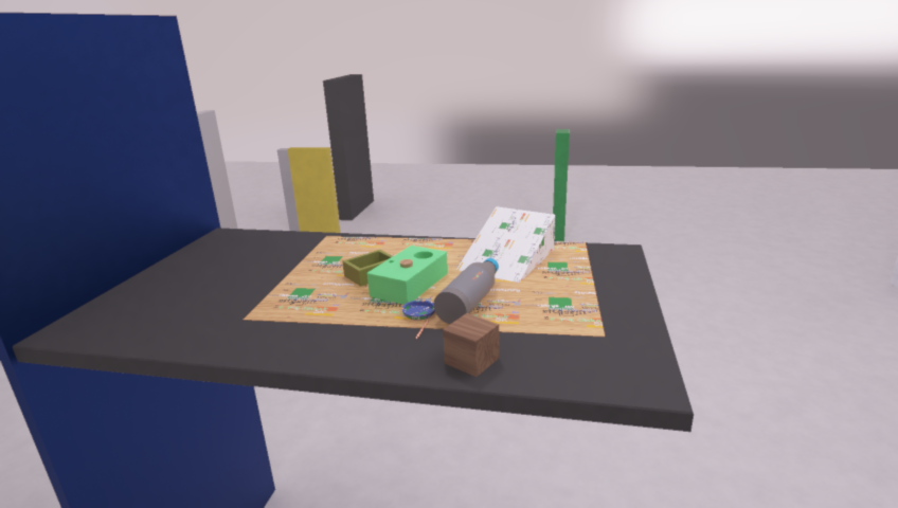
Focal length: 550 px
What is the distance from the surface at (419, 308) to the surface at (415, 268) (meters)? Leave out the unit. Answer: 0.080
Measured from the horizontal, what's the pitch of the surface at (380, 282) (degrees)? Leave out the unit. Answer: 89
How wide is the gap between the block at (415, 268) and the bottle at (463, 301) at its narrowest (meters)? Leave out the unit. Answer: 0.060
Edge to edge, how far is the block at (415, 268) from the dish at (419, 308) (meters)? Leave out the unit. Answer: 0.008
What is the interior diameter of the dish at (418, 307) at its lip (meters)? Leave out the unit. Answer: 0.047
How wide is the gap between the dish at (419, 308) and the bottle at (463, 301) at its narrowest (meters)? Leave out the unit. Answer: 0.011
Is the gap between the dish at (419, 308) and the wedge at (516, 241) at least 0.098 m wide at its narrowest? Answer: Yes
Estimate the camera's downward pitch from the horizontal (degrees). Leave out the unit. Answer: 22
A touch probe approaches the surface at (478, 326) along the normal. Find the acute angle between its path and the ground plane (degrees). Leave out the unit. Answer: 90
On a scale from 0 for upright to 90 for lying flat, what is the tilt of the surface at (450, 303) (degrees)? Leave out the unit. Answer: 0
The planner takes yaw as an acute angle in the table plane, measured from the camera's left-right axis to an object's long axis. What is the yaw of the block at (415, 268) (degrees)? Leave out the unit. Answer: 61
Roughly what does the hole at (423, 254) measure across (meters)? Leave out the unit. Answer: 0.036
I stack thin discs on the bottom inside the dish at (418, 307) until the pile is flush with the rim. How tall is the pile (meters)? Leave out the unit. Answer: 0.008
